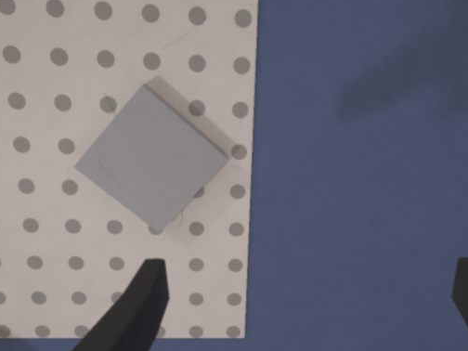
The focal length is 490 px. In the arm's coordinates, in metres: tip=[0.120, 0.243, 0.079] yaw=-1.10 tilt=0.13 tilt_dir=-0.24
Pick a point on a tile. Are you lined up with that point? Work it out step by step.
Tile: pixel (151, 159)
Going straight down, the gripper lands at: (279, 180)
Offset right in the picture ≈ -0.066 m
Offset up in the picture ≈ 0.017 m
Picture right, in the arm's axes = (cos(yaw), sin(yaw)) = (cos(-1.10), sin(-1.10)) = (0.454, -0.891)
Picture up, in the arm's axes = (-sin(yaw), cos(yaw)) = (0.891, 0.454)
Move = offset right × picture right + offset up × picture up = -0.066 × (0.454, -0.891) + 0.017 × (0.891, 0.454) = (-0.015, 0.067) m
New position = tip + move = (0.120, 0.243) + (-0.015, 0.067) = (0.105, 0.310) m
Distance to move = √((-0.015)² + 0.067²) = 0.069 m
Lined up (within 0.02 m)? 0.069 ≥ 0.02, so no
